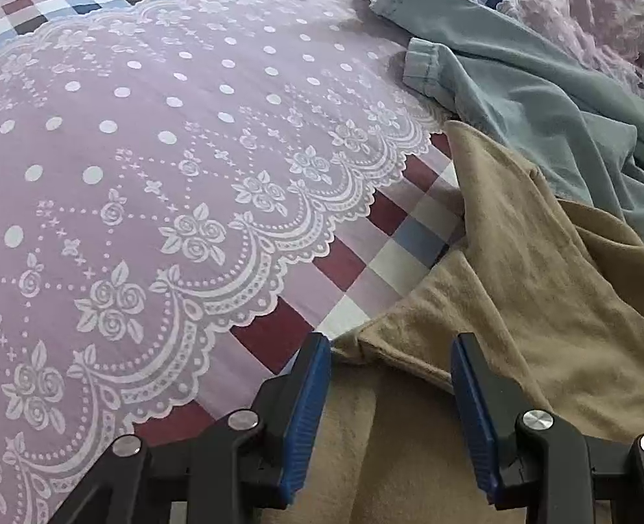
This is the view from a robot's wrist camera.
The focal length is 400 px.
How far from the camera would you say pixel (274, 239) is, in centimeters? 16.3 centimeters
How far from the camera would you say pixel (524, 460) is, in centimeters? 6.7 centimeters
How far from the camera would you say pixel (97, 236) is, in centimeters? 13.0 centimeters
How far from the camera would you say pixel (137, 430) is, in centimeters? 10.8 centimeters
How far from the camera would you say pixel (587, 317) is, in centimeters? 18.5 centimeters
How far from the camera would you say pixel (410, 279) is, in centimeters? 18.4 centimeters
